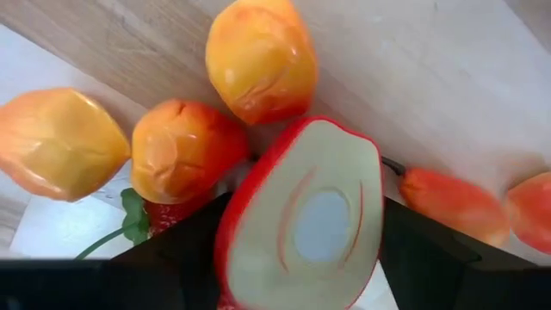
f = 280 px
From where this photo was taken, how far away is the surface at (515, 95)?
About 9.8 centimetres.
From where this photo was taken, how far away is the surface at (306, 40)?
About 6.9 centimetres.
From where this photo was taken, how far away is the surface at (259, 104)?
About 7.1 centimetres.
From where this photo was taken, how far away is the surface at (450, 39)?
About 8.7 centimetres.
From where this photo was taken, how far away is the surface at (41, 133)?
About 6.5 centimetres.
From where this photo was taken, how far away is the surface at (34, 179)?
About 6.8 centimetres.
